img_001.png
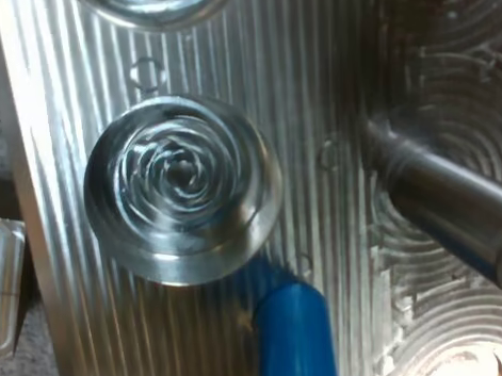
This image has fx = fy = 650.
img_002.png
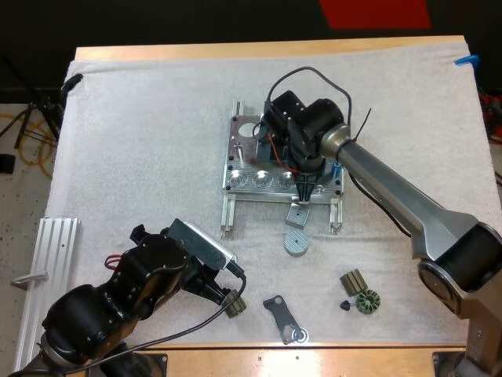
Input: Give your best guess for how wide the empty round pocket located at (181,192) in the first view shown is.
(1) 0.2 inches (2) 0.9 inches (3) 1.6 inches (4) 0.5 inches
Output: 3
